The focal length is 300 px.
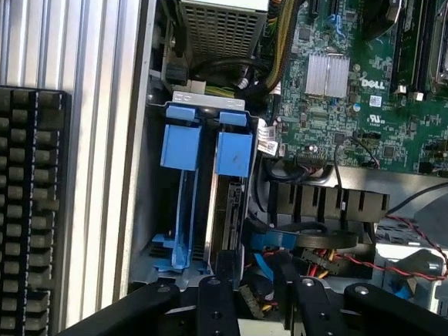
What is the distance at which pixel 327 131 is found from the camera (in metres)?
0.330

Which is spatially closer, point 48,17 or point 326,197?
point 326,197

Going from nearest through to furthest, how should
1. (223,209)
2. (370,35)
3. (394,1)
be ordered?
(223,209), (394,1), (370,35)

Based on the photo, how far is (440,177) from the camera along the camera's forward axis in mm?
344

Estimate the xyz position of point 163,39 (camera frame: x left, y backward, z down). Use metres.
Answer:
(0.040, -0.203, -0.086)

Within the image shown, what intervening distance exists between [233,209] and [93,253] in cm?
23.3

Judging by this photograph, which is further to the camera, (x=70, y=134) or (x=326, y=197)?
(x=70, y=134)

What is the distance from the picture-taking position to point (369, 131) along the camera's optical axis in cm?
33.0

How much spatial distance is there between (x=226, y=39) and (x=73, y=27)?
0.700ft

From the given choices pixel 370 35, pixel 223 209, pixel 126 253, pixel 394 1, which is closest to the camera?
pixel 126 253

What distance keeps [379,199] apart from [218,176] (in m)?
0.153

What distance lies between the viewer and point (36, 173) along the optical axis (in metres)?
0.309

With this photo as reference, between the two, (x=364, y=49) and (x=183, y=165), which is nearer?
(x=183, y=165)

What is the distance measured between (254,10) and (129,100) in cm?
21.0

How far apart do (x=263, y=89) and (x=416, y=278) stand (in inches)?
7.24

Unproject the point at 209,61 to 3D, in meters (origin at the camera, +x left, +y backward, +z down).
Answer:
(0.011, -0.243, -0.086)

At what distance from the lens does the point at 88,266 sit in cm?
35.4

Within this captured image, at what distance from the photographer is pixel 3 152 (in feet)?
1.017

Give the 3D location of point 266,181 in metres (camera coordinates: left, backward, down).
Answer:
(-0.047, -0.331, 0.015)

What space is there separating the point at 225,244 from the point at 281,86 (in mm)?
198

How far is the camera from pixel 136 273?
7.84 inches

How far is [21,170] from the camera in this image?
30.7 cm

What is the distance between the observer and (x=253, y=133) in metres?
0.193
